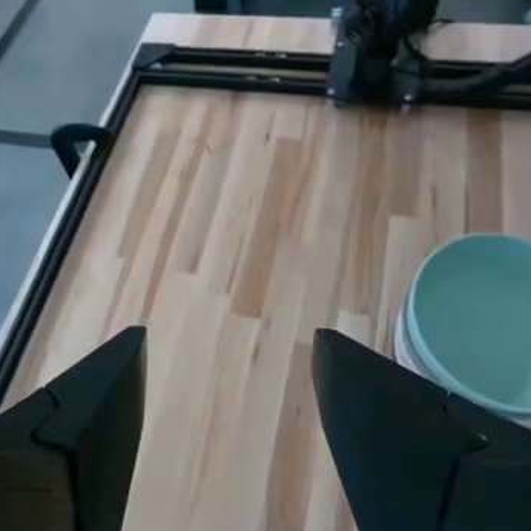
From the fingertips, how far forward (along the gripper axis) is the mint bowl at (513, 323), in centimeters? approx. 30.3 centimeters
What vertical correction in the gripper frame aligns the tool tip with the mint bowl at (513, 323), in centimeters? 14.3 centimeters down
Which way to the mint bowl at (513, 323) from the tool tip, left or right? right
